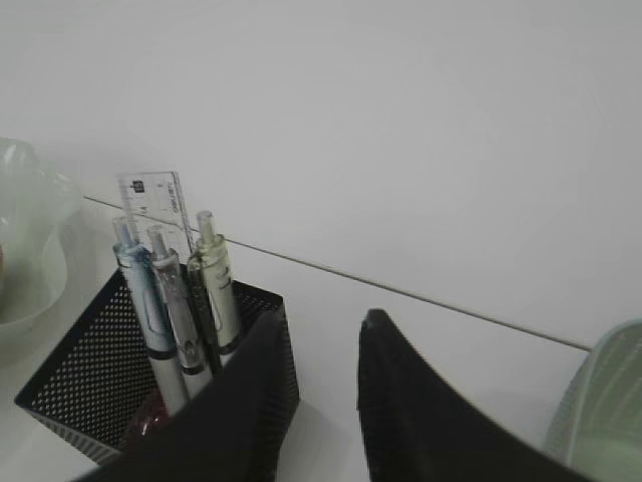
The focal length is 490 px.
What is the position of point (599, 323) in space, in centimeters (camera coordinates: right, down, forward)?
(16.5, 6.1, 29.7)

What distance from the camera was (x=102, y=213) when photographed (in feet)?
1.207

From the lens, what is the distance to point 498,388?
27.5 centimetres

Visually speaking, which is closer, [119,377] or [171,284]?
[171,284]

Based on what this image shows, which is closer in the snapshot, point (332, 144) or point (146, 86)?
point (332, 144)

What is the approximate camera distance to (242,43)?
51.2 centimetres

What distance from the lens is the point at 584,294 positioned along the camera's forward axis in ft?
1.017

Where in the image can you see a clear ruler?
(158, 201)

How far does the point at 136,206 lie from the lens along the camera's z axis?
20.0 centimetres

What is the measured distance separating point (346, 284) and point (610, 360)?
0.154 meters

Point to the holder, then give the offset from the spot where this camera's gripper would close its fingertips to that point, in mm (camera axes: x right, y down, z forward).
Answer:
[271,336], offset (-9, -2, -22)

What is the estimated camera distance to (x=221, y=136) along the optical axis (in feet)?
1.378

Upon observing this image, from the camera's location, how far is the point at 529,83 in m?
0.447

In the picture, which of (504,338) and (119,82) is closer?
(504,338)

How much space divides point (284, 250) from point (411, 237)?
8.9cm

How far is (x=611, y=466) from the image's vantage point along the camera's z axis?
244 mm

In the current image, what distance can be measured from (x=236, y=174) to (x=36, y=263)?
0.151 m

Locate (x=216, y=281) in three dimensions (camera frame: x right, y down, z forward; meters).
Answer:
(-0.041, 0.023, 0.188)

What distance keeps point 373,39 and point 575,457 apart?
0.405 m
